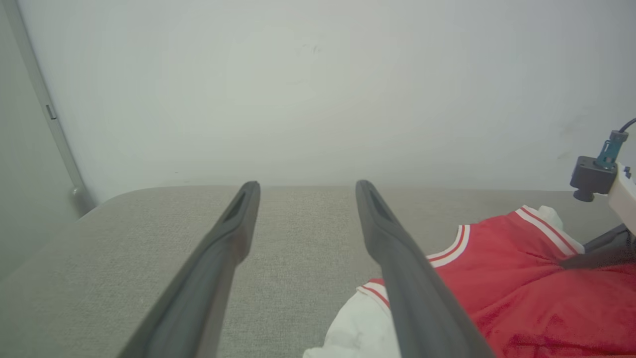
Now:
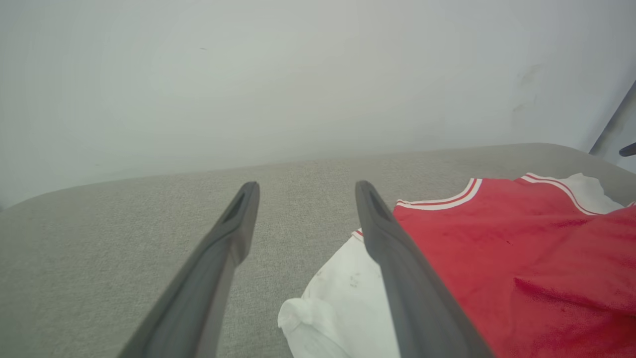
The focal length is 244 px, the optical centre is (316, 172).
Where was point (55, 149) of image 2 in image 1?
[149, 156]
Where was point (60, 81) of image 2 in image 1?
[164, 105]
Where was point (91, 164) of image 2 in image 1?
[172, 170]
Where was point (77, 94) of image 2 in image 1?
[174, 116]
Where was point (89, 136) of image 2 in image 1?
[176, 148]
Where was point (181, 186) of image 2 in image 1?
hidden
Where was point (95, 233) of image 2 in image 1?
[185, 220]
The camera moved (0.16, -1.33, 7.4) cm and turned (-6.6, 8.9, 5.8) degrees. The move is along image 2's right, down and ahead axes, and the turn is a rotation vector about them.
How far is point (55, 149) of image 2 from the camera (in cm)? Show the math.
In image 1: (149, 156)
Lens distortion: too large to triangulate
Depth ≈ 47.4 cm
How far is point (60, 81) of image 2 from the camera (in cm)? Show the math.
In image 1: (164, 105)
Lens distortion: too large to triangulate
Depth ≈ 41.8 cm
